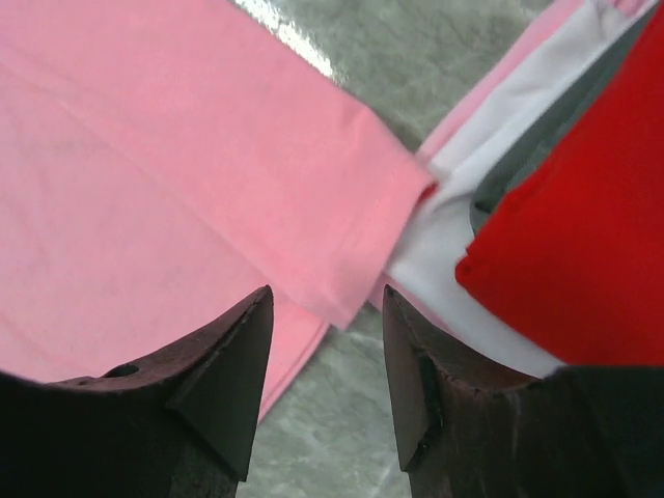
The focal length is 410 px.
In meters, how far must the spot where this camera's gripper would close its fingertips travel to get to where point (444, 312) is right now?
0.058

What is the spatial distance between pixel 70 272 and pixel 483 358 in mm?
244

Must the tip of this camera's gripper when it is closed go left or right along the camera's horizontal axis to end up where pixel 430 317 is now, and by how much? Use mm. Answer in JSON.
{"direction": "right", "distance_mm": 45}

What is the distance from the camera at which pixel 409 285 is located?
176 millimetres

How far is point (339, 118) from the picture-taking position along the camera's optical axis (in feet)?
0.669

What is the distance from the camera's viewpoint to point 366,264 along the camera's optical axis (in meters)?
0.179

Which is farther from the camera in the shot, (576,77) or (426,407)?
(576,77)

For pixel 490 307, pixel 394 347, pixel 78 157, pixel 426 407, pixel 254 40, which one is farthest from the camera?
pixel 78 157

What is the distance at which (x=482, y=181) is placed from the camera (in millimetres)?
160

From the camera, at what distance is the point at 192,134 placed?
0.702ft

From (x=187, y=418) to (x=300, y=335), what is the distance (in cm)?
15.8

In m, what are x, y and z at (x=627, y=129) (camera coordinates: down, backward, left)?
(-0.034, -0.115, -0.082)

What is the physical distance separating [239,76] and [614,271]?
7.22 inches

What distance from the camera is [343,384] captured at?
23.2cm

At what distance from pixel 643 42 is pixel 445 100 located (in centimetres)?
8.5

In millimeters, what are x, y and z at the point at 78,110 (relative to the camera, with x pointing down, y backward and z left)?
(-74, -219, 142)

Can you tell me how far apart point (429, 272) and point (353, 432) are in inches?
4.69

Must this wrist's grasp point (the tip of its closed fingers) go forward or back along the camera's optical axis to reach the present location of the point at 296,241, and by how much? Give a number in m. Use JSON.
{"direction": "forward", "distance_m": 0.068}

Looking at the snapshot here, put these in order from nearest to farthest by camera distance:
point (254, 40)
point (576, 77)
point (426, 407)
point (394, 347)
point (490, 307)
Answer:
point (426, 407) → point (394, 347) → point (490, 307) → point (576, 77) → point (254, 40)

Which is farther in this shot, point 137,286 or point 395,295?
point 137,286

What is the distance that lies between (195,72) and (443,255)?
0.506ft

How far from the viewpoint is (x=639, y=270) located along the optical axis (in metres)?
0.118

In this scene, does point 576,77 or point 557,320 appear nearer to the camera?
point 557,320

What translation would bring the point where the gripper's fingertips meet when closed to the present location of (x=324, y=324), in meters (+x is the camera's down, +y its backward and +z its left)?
(0.023, -0.070, 0.003)

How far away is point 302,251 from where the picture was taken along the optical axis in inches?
8.59

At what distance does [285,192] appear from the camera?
21.4 cm

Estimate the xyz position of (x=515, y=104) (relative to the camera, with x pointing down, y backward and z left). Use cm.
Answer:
(-5.9, -16.9, -7.3)
